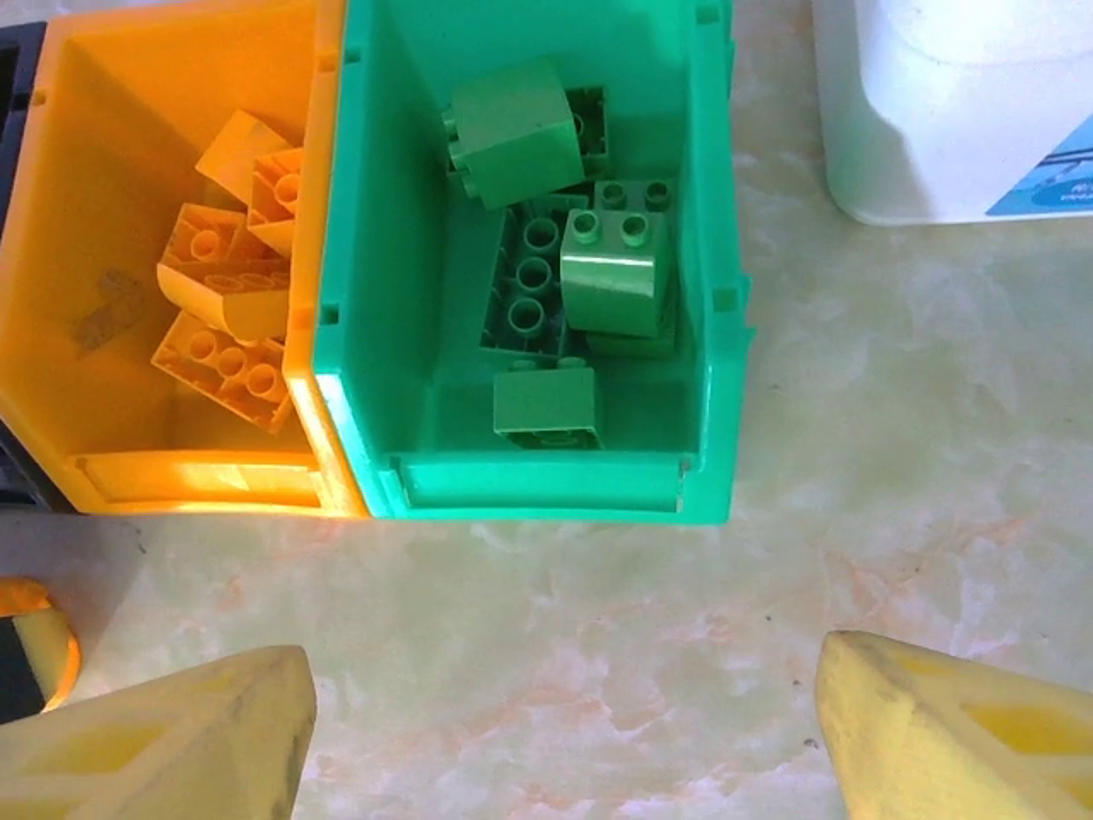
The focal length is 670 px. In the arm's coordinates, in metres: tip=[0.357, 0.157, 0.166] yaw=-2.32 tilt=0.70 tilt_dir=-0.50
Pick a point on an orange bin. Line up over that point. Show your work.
Orange bin: pixel (103, 103)
Where the gripper would land: (650, 612)
Gap right in the picture ≈ -0.195 m
Gap up in the picture ≈ 0.193 m
Picture right, in the arm's axes = (cos(yaw), sin(yaw)) = (cos(-2.32), sin(-2.32)) = (-0.681, -0.732)
Picture up, in the arm's axes = (-sin(yaw), cos(yaw)) = (0.732, -0.681)
Move = gap right * picture right + gap up * picture up = -0.195 * (-0.681, -0.732) + 0.193 * (0.732, -0.681) = (0.274, 0.011) m
Target = tip + move = (0.357, 0.157) + (0.274, 0.011) = (0.631, 0.168) m
Length of the move = sqrt(0.274^2 + 0.011^2) = 0.274 m
Lined up to begin with (within 0.02 m)? 0.274 >= 0.02, so no
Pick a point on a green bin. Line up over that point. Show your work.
Green bin: pixel (530, 487)
Where the gripper would land: (650, 612)
Gap right in the picture ≈ -0.032 m
Gap up in the picture ≈ 0.041 m
Picture right, in the arm's axes = (cos(yaw), sin(yaw)) = (cos(-2.32), sin(-2.32)) = (-0.681, -0.732)
Picture up, in the arm's axes = (-sin(yaw), cos(yaw)) = (0.732, -0.681)
Move = gap right * picture right + gap up * picture up = -0.032 * (-0.681, -0.732) + 0.041 * (0.732, -0.681) = (0.052, -0.004) m
Target = tip + move = (0.357, 0.157) + (0.052, -0.004) = (0.409, 0.153) m
Length of the move = sqrt(0.052^2 + (-0.004)^2) = 0.052 m
Lined up to begin with (within 0.02 m)? 0.052 >= 0.02, so no
